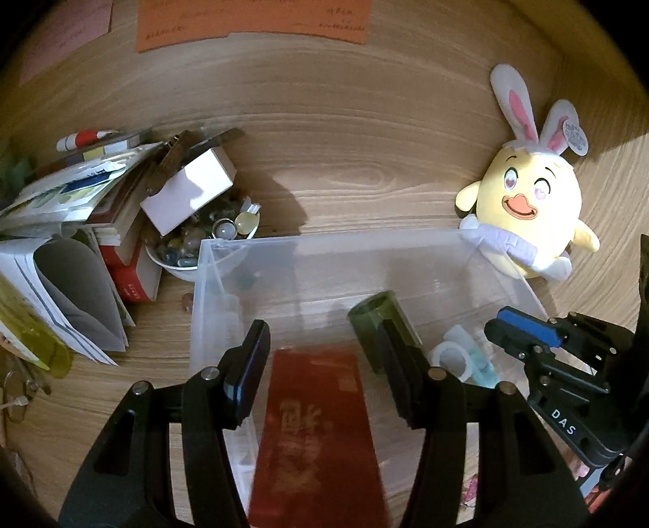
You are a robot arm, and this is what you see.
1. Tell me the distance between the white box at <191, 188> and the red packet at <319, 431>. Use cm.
About 17.4 cm.
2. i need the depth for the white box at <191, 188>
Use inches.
About 6.2 in.
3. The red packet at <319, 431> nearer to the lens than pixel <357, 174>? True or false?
True.
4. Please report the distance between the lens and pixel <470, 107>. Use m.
About 0.221 m.
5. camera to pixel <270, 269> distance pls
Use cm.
About 18.0 cm.
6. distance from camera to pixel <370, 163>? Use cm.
About 26.2 cm.
